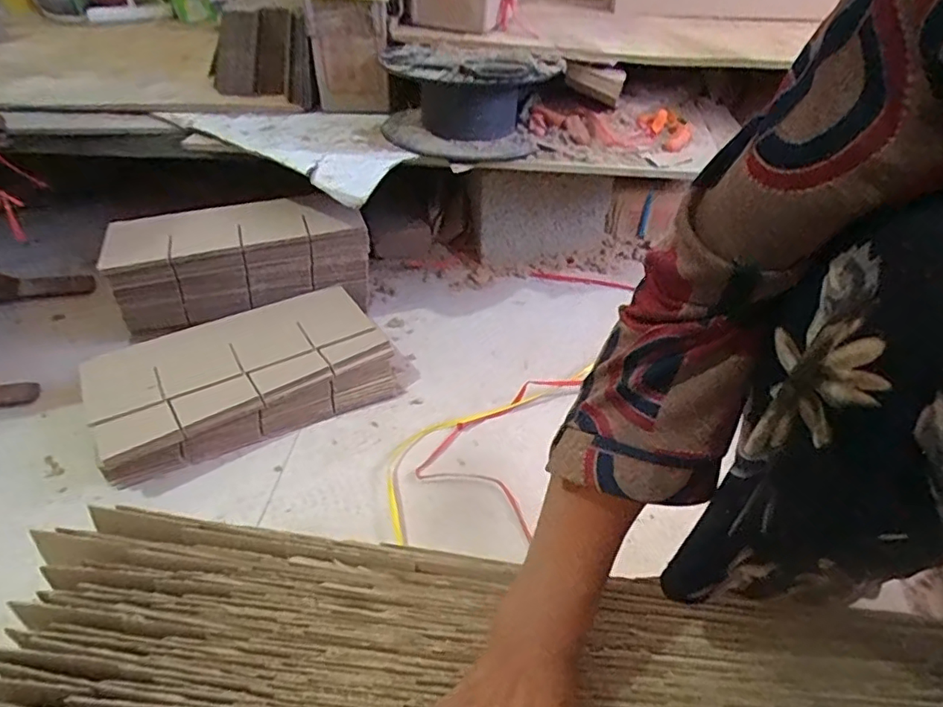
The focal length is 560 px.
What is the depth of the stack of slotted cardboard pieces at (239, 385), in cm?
73.6
